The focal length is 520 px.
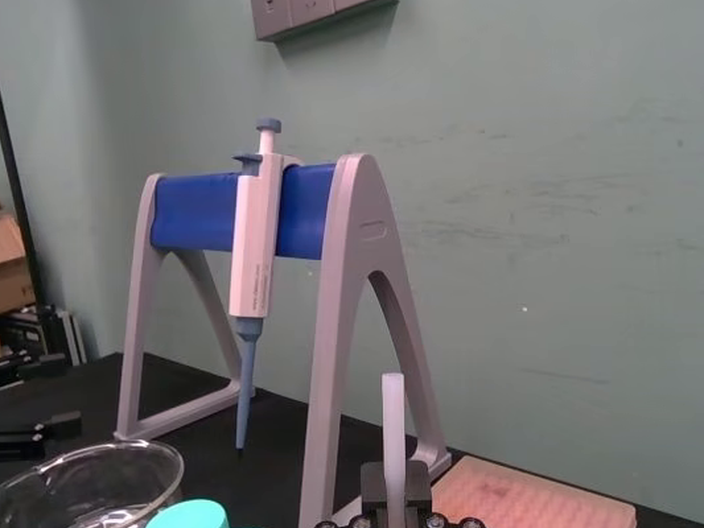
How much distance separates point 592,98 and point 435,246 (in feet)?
0.918

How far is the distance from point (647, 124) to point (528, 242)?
0.190 metres

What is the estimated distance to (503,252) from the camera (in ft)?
2.295

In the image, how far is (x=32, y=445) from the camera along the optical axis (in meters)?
0.346

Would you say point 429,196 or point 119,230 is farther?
point 119,230

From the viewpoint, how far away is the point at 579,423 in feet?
2.219

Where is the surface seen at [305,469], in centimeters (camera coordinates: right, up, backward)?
(-3.1, -13.8, -34.3)

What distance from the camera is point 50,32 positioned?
1.348 metres

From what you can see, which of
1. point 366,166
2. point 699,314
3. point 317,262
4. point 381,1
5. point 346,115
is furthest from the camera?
point 317,262

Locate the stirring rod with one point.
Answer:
(394, 441)

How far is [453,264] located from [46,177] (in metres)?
1.325

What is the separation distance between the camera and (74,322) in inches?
61.38

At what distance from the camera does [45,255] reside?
65.11 inches

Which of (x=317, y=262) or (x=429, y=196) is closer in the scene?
(x=429, y=196)

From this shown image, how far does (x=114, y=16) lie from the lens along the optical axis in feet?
3.817

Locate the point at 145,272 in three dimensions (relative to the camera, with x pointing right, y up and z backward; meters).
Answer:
(-0.206, -0.009, -0.524)

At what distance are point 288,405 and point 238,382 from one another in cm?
8.1

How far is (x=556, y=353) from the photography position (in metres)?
0.679
